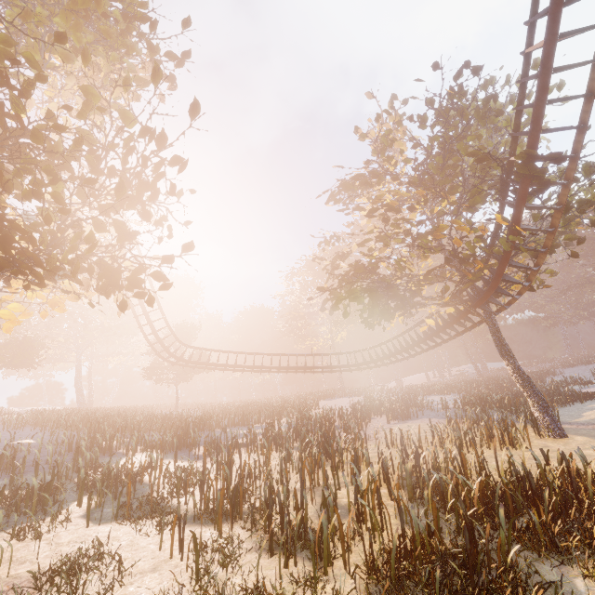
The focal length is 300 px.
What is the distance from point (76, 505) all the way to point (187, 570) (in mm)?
5814

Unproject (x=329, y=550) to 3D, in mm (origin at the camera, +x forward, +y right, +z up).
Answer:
(5895, 636, -5020)

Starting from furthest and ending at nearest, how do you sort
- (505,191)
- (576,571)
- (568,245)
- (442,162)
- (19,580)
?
(568,245) > (442,162) > (505,191) > (19,580) > (576,571)

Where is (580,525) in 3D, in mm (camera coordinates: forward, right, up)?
(6469, 6155, -4963)

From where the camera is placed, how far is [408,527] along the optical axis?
277 inches

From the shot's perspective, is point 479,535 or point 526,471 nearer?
point 479,535

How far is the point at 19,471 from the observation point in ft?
39.1

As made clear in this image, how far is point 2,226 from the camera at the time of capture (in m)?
4.93

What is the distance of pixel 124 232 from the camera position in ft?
24.6

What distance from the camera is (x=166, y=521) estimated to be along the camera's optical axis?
7.81m

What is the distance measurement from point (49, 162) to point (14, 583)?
848cm

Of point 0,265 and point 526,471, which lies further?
point 526,471

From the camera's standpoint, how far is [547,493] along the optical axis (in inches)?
270

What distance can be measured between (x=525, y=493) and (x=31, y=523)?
12737 millimetres

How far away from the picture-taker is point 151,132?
20.2 feet

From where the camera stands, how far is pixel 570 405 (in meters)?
21.8

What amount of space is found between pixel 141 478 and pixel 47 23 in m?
13.5

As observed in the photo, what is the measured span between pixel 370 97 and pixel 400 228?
37.9 feet

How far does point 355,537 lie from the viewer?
21.4ft

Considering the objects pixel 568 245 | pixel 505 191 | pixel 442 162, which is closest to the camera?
pixel 505 191

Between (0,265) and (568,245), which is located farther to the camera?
(568,245)

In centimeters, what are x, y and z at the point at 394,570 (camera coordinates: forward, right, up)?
(501, 164, -460)

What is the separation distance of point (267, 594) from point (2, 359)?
36071mm
